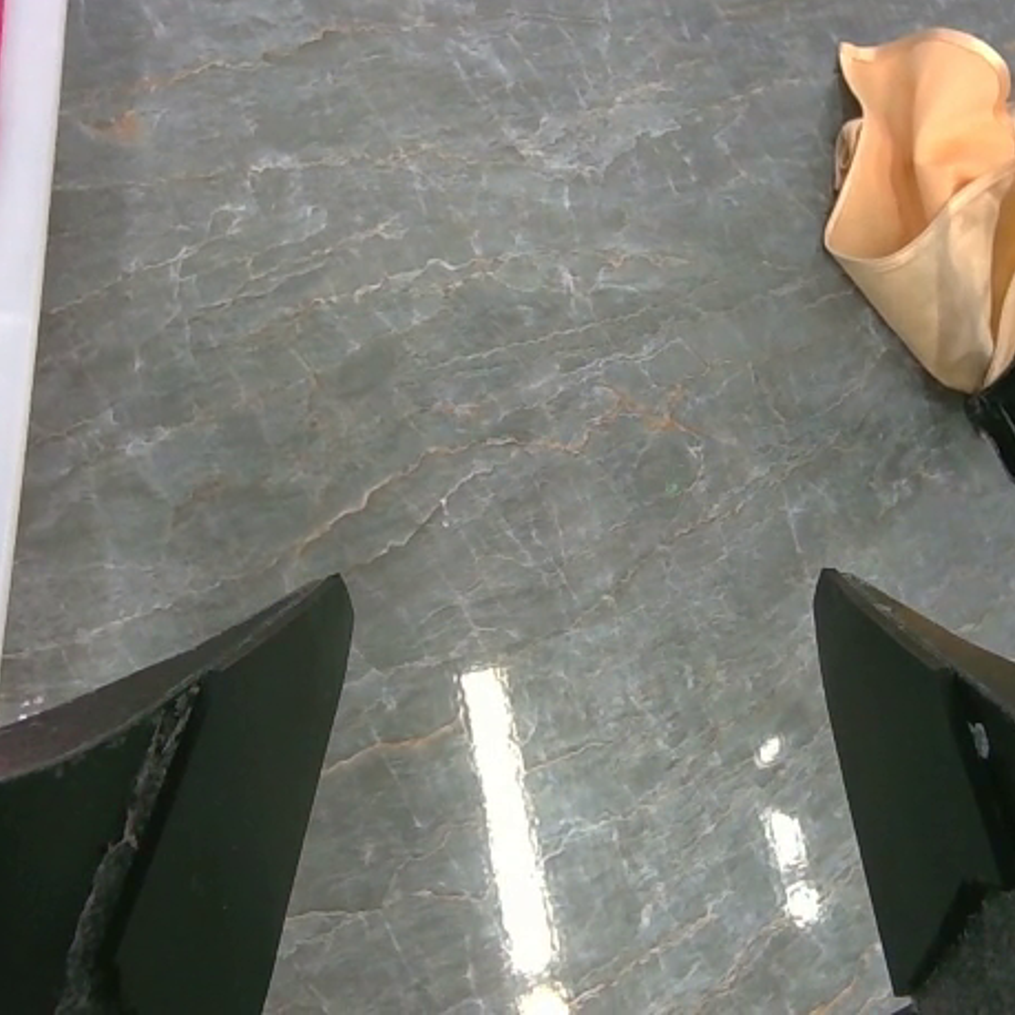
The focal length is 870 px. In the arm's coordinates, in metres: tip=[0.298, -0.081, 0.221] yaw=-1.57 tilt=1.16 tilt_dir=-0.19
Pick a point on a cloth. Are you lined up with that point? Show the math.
Cloth: at (954, 224)
Where the gripper would land, going straight down: (367, 654)
Offset right in the image ≈ 0.288 m
Offset up in the image ≈ 0.231 m
Image right, in the arm's axes = (cos(yaw), sin(yaw)) = (cos(-1.57), sin(-1.57)) = (0.001, -1.000)
Image up, in the arm's axes = (-sin(yaw), cos(yaw)) = (1.000, 0.001)
Move = offset right × image right + offset up × image up = 0.288 × (0.001, -1.000) + 0.231 × (1.000, 0.001) = (0.231, -0.288) m
Target = tip + move = (0.298, -0.081) + (0.231, -0.288) = (0.529, -0.369) m
Distance to move = √(0.231² + (-0.288)²) = 0.369 m
Lined up (within 0.02 m)? 0.369 ≥ 0.02, so no
